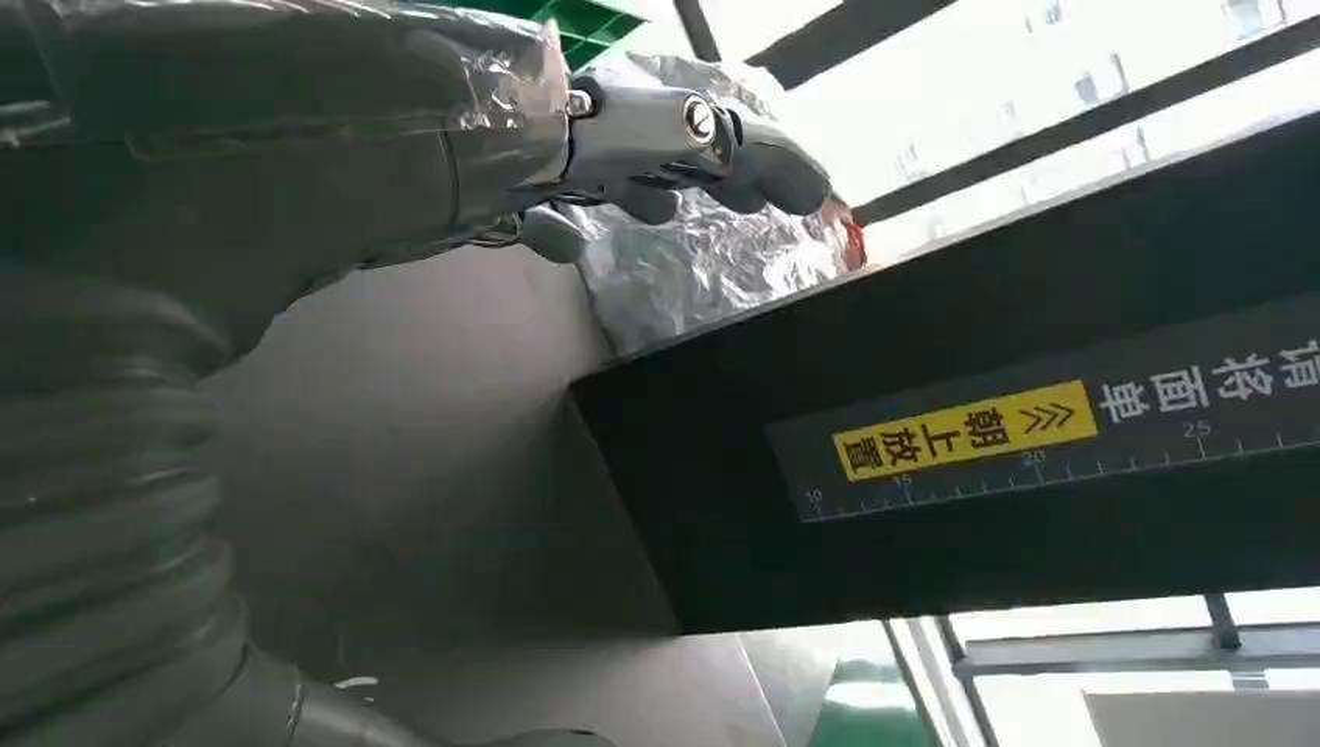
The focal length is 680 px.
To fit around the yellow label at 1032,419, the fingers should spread 0.020 m.
